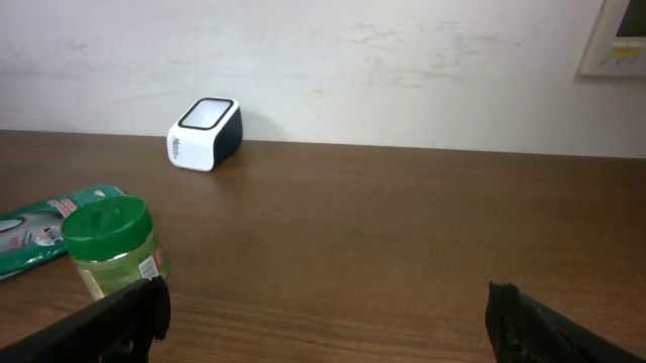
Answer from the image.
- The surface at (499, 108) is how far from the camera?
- Approximately 56.7 centimetres.
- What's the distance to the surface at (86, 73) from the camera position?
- I'd estimate 62.9 centimetres.
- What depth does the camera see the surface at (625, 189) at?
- Approximately 48.5 centimetres.
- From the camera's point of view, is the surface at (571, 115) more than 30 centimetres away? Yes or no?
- yes
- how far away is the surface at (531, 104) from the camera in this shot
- I'd estimate 55.6 centimetres.
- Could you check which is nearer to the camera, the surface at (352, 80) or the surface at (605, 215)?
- The surface at (605, 215) is nearer the lens.
